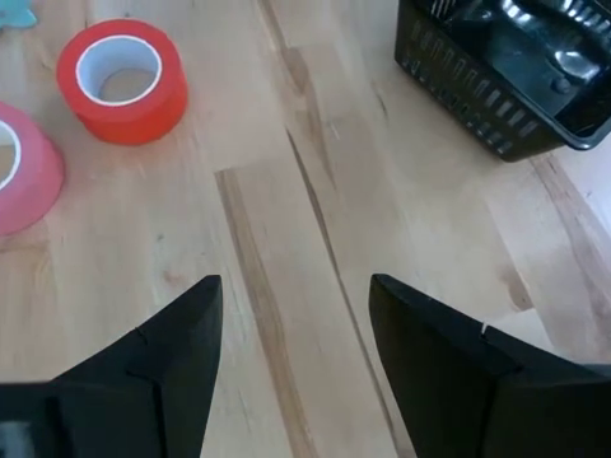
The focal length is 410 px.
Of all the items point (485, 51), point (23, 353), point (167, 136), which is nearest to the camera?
point (23, 353)

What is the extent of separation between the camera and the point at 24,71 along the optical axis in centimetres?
21.8

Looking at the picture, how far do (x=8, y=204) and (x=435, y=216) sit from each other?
20.6 centimetres

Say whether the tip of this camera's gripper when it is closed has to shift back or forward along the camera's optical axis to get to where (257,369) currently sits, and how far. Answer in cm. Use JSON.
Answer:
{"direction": "forward", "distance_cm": 7.8}

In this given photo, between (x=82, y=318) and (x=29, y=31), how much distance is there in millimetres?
172

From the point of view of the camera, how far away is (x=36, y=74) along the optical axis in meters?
0.218

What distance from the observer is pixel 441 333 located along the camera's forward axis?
0.080 meters

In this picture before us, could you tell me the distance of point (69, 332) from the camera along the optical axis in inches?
7.19

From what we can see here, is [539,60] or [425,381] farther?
[539,60]

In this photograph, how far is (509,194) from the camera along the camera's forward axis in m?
0.228

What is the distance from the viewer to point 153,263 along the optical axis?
0.196m

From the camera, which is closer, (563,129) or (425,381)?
(425,381)

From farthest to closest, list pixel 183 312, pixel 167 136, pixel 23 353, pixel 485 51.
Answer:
1. pixel 485 51
2. pixel 167 136
3. pixel 23 353
4. pixel 183 312

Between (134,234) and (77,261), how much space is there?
3.0cm

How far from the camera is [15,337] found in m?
0.179

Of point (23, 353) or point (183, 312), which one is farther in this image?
point (23, 353)

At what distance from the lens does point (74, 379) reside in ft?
0.178

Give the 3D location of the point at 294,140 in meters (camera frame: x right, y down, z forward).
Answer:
(-0.006, -0.047, 0.223)

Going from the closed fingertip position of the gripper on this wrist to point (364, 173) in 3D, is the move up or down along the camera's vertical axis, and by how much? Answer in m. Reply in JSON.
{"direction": "up", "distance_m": 0.047}

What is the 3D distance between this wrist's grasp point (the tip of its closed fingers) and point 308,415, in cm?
9.9

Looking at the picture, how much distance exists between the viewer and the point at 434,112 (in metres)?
0.237

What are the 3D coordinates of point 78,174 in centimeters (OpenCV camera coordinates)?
(-11.8, -2.8, 20.5)

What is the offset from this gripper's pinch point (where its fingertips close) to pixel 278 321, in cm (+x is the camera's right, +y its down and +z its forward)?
(-1.3, 2.5, 8.6)

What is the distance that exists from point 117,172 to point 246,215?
7.1 cm

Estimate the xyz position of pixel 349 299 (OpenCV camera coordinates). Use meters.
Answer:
(0.020, 0.034, 0.202)

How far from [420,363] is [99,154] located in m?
0.192

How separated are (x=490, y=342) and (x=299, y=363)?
12.8 cm
